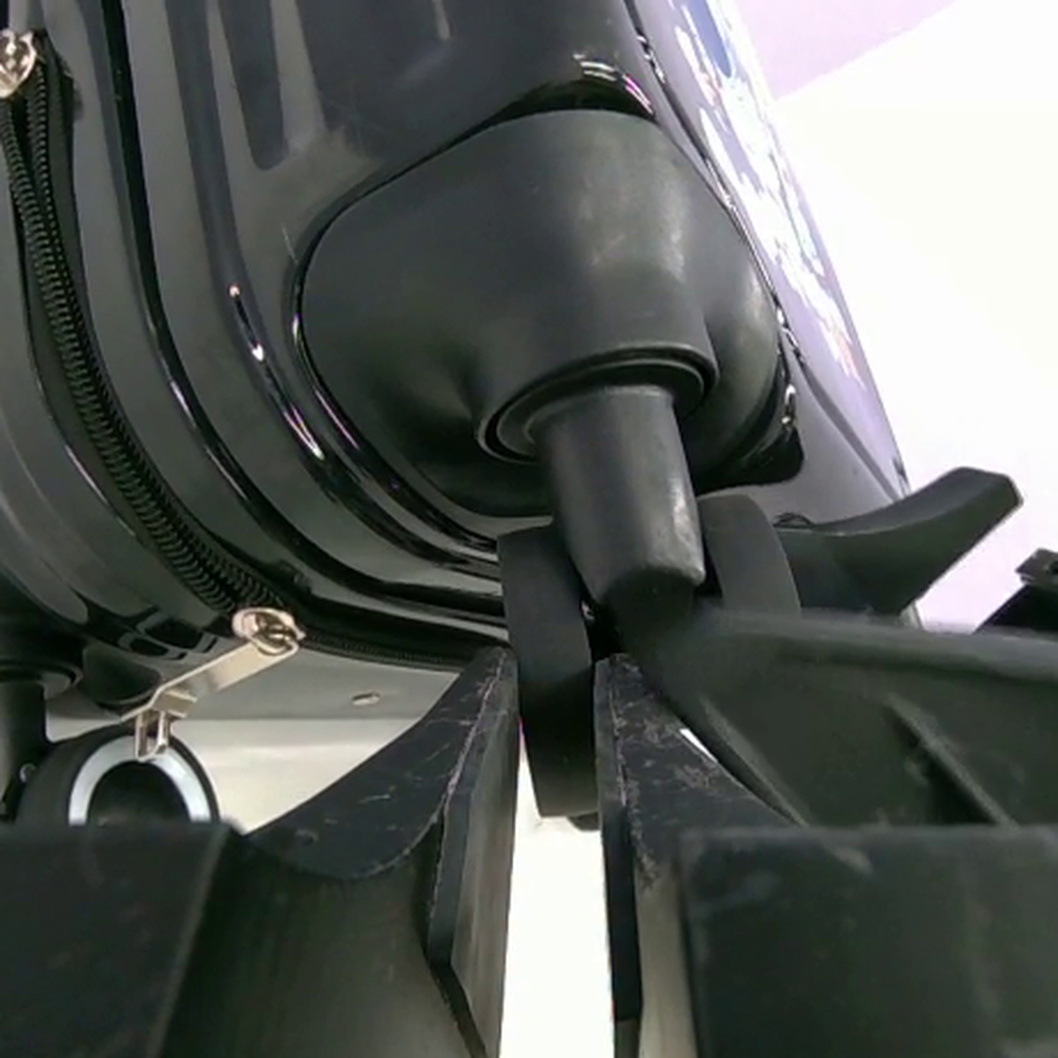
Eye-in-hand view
Work out how far the zip is from the camera's viewpoint.
A: 19mm
B: 137mm
C: 71mm
D: 36mm
B
Please estimate the real-world length of the pinched wheel, taking its longest visible dimension.
A: 43mm
B: 187mm
C: 90mm
A
Set the gripper width for the pinched wheel: how wide is it?
11mm
